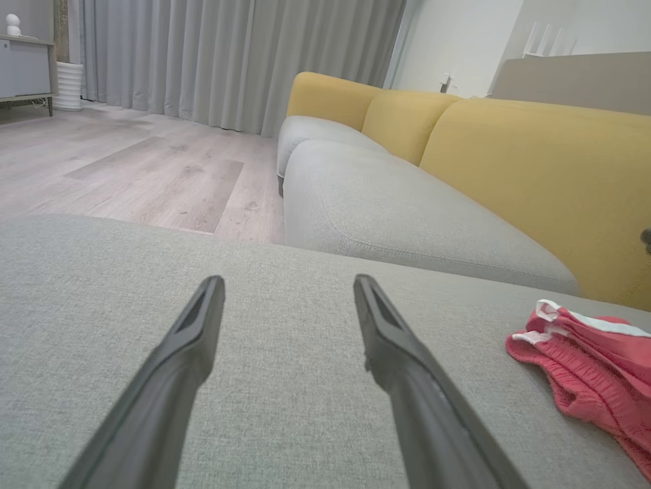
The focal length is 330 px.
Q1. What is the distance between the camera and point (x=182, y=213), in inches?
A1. approx. 50.9 in

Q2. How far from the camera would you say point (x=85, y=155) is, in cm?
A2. approx. 162.7 cm

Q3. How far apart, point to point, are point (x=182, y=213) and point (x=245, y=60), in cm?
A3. approx. 252.9 cm

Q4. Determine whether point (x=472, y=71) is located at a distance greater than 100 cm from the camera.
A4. yes

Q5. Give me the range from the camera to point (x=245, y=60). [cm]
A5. approx. 319.0 cm

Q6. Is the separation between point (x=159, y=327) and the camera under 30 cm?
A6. yes

